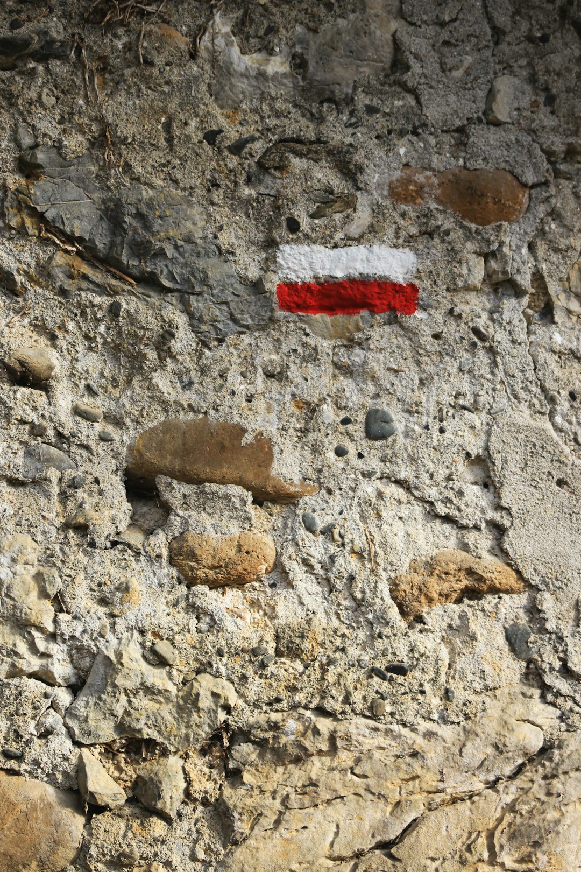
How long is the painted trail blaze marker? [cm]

12.9 cm, roughly.

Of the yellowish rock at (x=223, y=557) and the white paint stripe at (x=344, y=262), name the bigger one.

The white paint stripe is physically larger.

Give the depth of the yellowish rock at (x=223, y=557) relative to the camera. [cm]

Estimated at 98.7 cm.

